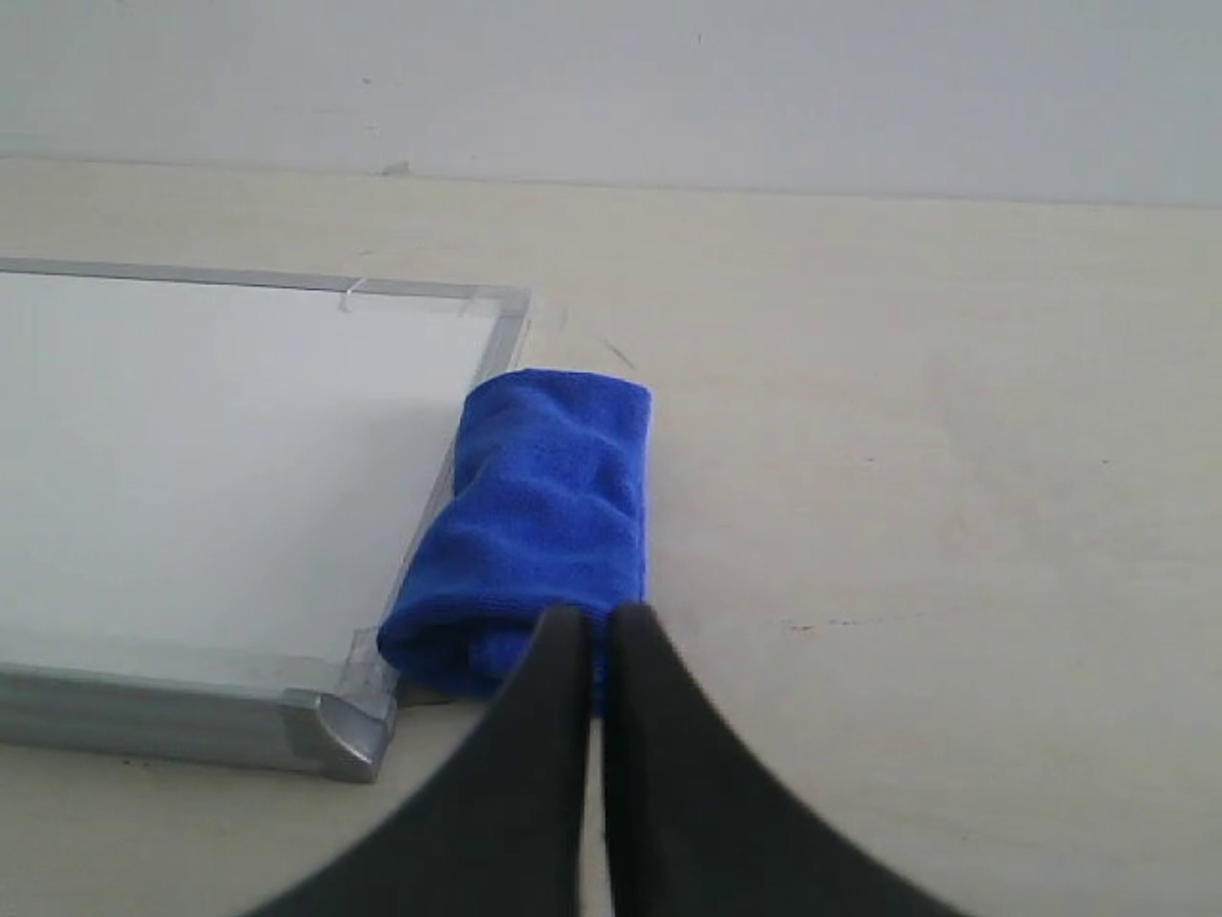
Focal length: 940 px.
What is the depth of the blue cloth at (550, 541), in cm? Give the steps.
Actual size ≈ 7.4 cm
Edge pixels: (450, 504), (644, 577)
Size in pixels = √((644 - 450)² + (577 - 504)²) = 207 px
Depth = focal length × actual size / size in pixels = 940 × 7.4 / 207 = 33.6 cm
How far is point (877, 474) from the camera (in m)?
0.409
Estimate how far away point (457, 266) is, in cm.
56.8
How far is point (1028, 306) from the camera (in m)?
0.528
